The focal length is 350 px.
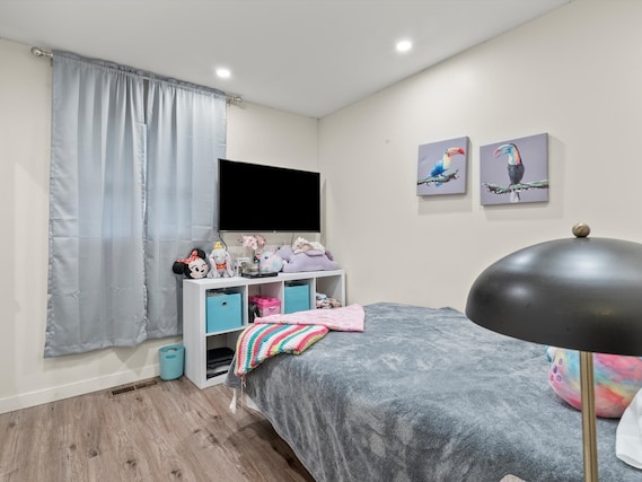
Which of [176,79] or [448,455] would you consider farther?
[176,79]

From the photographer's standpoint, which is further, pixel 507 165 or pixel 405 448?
pixel 507 165

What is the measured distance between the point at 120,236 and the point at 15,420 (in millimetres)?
1319

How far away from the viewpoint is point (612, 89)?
1.85 metres

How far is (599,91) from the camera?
74.7 inches

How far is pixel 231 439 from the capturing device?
78.3 inches

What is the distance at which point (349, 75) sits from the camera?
2.88 m

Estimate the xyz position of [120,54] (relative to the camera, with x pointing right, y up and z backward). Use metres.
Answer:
(-1.45, 1.34, -2.54)

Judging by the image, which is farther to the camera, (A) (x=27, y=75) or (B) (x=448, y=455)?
(A) (x=27, y=75)

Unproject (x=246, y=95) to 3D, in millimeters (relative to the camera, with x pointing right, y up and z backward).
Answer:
(-692, 1354, -3264)

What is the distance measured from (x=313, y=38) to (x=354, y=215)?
162cm

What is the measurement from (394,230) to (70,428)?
105 inches

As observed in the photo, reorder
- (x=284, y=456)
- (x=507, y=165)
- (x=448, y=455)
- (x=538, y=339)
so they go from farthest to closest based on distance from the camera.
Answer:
1. (x=507, y=165)
2. (x=284, y=456)
3. (x=448, y=455)
4. (x=538, y=339)

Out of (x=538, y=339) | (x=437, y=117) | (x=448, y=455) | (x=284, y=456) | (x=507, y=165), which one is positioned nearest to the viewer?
(x=538, y=339)

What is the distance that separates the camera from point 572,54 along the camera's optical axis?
200cm

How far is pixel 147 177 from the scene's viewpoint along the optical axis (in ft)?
9.24

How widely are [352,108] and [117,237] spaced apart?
242 cm

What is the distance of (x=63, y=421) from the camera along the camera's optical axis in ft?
7.29

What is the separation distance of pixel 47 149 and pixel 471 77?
3047 mm

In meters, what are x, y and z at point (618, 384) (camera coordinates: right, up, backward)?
(0.86, -0.41, -0.99)

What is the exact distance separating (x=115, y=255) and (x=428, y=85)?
277 centimetres

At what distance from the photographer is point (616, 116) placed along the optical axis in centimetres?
184

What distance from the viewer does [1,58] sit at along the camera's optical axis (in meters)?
2.35
